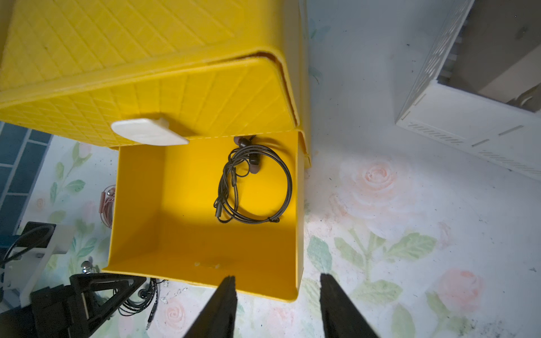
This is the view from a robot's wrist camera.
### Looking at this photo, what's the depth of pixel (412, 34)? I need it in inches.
10.8in.

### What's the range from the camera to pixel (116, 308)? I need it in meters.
0.229m.

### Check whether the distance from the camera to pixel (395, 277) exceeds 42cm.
No.

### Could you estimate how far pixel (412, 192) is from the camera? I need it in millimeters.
248mm.

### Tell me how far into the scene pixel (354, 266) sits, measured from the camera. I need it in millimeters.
252mm.

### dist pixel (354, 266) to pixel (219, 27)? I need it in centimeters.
27.6cm.

